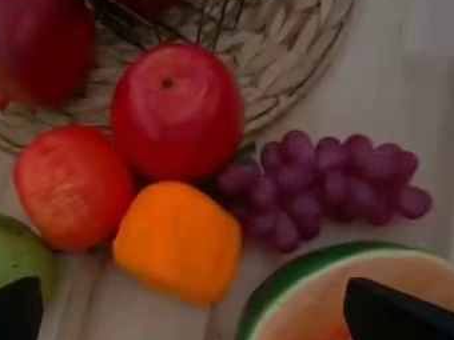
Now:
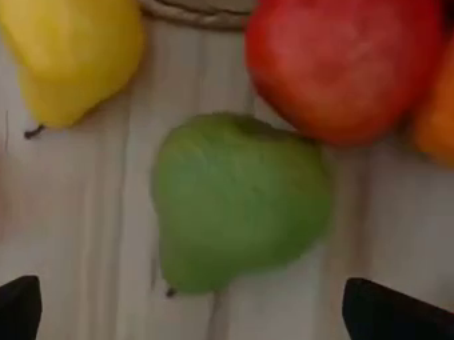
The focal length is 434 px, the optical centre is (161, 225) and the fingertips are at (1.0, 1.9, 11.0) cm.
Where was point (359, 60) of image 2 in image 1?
[63, 193]
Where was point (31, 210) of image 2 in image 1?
out of view
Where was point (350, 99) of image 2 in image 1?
[59, 217]
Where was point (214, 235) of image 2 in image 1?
out of view
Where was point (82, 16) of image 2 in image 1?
out of view
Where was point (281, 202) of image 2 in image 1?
out of view
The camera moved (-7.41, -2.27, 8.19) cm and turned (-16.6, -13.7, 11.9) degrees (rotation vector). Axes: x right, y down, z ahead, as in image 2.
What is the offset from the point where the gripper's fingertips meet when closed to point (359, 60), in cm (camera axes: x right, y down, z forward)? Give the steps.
In image 1: (63, 193)
Lens distortion: small
With the camera's turn undone = (63, 193) rotated by (16.6, 13.7, -11.9) degrees = (148, 74)
Disparity in x = 148 − 359 = -211 px
Pixels from centre = 148 − 161 = -13 px
Depth = (focal length × move right − pixels from centre × move ahead) ÷ disparity = (434 × (-7.41) − (-13) × 8.19) ÷ (-211) = (-3215.94 − (-106.47)) ÷ (-211) = -3109.47 ÷ (-211) = 14.7 cm
Right of the camera = (x − centre x) × depth ÷ focal length = (359 − 161) × 14.7 ÷ 434 = 6.7 cm
Down from the camera = (y − centre y) × depth ÷ focal length = (60 − 225) × 14.7 ÷ 434 = -5.6 cm
From the fingertips = (right, down, depth) − fingertips = (6.7, -5.6, 14.7) − (1.0, 1.9, 11.0) = (5.7, -7.5, 3.7) cm
Is that point where the fingertips would close? no
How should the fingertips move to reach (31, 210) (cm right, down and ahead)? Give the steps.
In image 1: out of view, so can't triangulate
Estimated depth ≈ 27.4 cm
Right of the camera = (x − centre x) × depth ÷ focal length = (31 − 161) × 27.4 ÷ 434 = -8.2 cm
Down from the camera = (y − centre y) × depth ÷ focal length = (210 − 225) × 27.4 ÷ 434 = -0.9 cm
From the fingertips = (right, down, depth) − fingertips = (-8.2, -0.9, 27.4) − (1.0, 1.9, 11.0) = (-9.2, -2.8, 16.4) cm
Is that point where the fingertips would close? no
